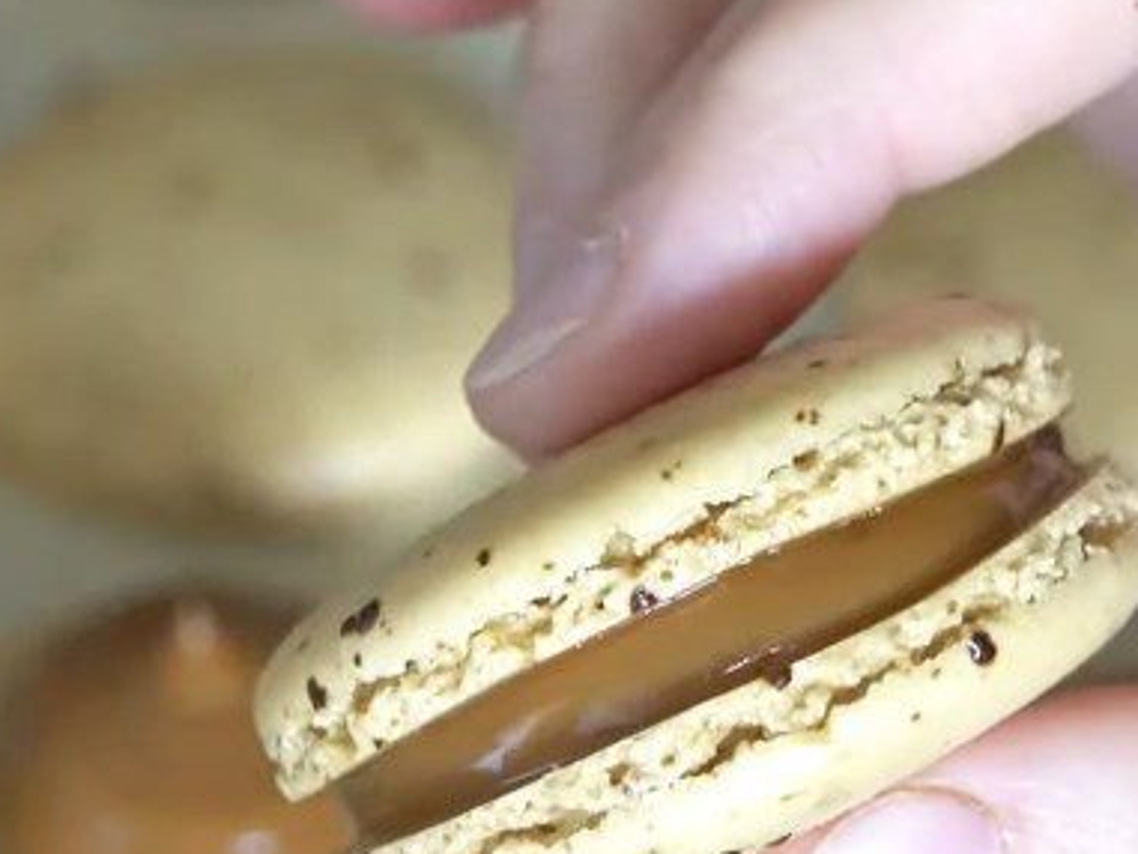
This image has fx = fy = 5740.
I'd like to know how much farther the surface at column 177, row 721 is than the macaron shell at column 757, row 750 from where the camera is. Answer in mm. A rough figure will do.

Along the optical axis, the surface at column 177, row 721 lies beyond the macaron shell at column 757, row 750 by 99 mm.

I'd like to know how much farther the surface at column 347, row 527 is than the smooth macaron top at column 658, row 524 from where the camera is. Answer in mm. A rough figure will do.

Along the optical axis, the surface at column 347, row 527 lies beyond the smooth macaron top at column 658, row 524 by 139 mm.

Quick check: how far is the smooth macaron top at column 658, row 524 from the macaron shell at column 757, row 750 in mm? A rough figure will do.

In the real scene, the smooth macaron top at column 658, row 524 and the macaron shell at column 757, row 750 are separated by 13 mm, point to point.

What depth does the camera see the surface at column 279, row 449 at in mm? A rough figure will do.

Along the camera's viewing axis, the surface at column 279, row 449 is 431 mm out.

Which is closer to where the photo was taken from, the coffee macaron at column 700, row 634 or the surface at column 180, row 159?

Between the coffee macaron at column 700, row 634 and the surface at column 180, row 159, the one closer to the camera is the coffee macaron at column 700, row 634.

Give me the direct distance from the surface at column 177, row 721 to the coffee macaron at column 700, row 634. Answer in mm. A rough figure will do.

The surface at column 177, row 721 and the coffee macaron at column 700, row 634 are 101 mm apart.

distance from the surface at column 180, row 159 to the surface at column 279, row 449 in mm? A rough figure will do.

The distance from the surface at column 180, row 159 to the surface at column 279, row 449 is 30 mm.

